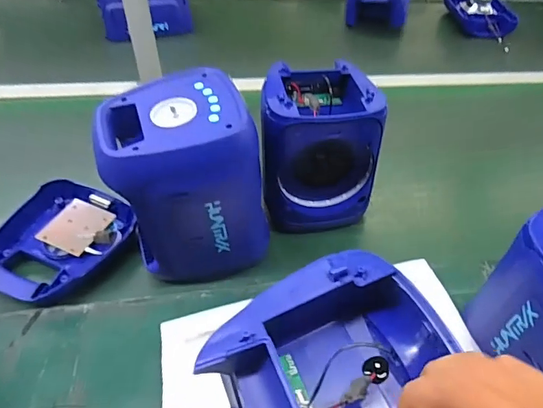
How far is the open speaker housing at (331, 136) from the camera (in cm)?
66.3
